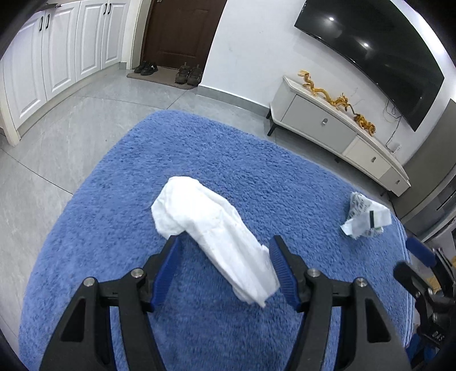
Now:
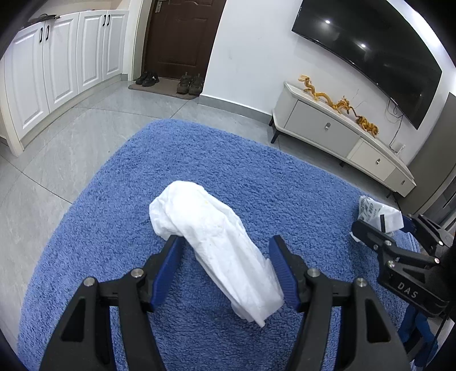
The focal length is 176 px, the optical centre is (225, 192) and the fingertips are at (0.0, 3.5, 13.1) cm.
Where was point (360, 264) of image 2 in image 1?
[350, 256]
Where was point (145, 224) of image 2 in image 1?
[148, 210]
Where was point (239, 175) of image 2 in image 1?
[237, 166]
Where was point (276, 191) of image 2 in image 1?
[271, 183]
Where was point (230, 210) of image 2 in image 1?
[226, 202]
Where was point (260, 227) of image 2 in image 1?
[256, 216]
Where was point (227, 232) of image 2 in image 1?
[224, 222]
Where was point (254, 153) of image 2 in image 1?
[252, 146]
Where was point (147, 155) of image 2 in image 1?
[149, 145]
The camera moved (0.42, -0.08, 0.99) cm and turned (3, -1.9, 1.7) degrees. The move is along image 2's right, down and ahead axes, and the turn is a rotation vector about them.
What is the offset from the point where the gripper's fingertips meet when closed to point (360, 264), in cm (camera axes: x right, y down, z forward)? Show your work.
Same point in image 1: (350, 256)
Lens distortion: too large to triangulate
Estimated depth ~ 14.4 cm
Right of the camera ~ 15.7 cm
Down from the camera ~ 8.3 cm
From the fingertips = (right, down, depth) - fingertips = (15.7, 8.3, 14.4) - (0.0, 3.5, 13.1) = (15.7, 4.8, 1.3) cm
Would closing now pinch that exact spot? no
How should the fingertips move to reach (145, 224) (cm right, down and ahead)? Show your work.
Same point in image 1: (148, 210)
Lens distortion: too large to triangulate
Estimated depth ~ 12.6 cm
Right of the camera ~ -6.2 cm
Down from the camera ~ 2.5 cm
From the fingertips = (right, down, depth) - fingertips = (-6.2, 2.5, 12.6) - (0.0, 3.5, 13.1) = (-6.2, -1.0, -0.5) cm
Would closing now pinch that exact spot? no
